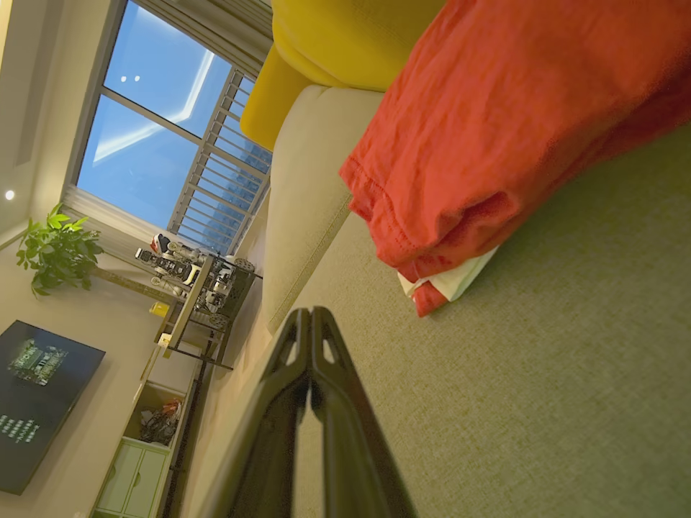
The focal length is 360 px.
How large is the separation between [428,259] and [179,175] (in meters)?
3.523

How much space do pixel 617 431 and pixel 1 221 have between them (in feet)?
12.608

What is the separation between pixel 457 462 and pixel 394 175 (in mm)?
158

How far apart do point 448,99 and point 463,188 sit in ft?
0.206

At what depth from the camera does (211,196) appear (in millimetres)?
3317

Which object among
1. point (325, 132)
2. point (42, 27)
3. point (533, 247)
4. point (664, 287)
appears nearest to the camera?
point (664, 287)

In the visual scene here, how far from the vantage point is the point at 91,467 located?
193.4cm

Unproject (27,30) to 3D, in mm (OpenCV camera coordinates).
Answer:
(-2065, -1502, 1994)

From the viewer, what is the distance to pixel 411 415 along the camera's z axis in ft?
0.671

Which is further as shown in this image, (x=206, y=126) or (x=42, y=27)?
(x=206, y=126)

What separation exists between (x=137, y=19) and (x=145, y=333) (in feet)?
8.346

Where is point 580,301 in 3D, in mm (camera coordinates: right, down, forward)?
(96, 17, 154)

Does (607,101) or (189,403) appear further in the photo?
(189,403)

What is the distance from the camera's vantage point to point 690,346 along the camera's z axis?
12.0 cm

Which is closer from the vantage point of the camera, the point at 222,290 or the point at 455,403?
the point at 455,403

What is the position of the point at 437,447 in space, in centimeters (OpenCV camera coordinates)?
(4.6, 9.5, 18.3)

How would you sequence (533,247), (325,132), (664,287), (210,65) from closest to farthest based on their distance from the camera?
(664,287) < (533,247) < (325,132) < (210,65)

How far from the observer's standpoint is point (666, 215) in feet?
0.459

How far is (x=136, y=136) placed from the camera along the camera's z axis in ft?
9.822

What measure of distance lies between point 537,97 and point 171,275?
9.110 ft

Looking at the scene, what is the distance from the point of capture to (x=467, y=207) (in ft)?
0.527

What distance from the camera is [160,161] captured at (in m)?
3.134

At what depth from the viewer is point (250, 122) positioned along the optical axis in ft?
7.524
